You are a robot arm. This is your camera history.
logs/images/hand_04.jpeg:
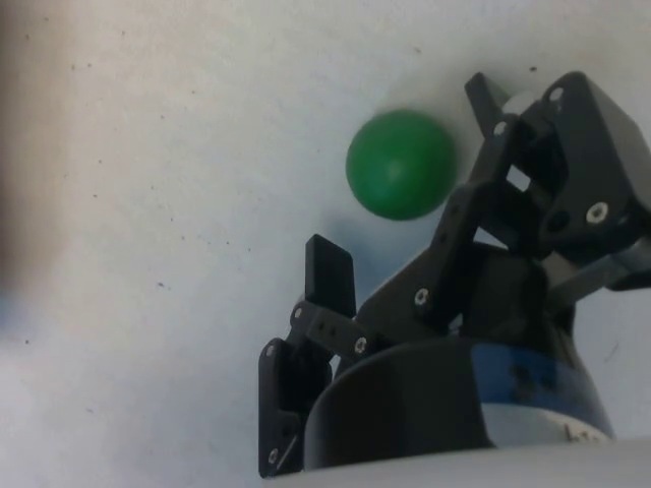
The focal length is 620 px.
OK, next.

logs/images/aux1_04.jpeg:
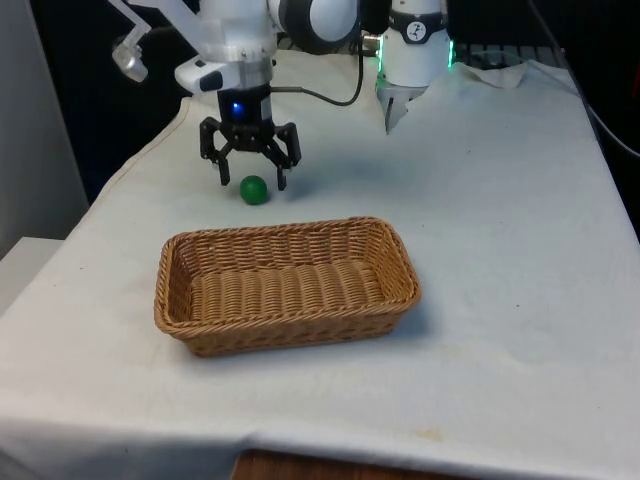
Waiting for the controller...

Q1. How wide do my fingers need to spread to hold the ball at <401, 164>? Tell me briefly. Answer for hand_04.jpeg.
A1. 1.7 inches, roughly.

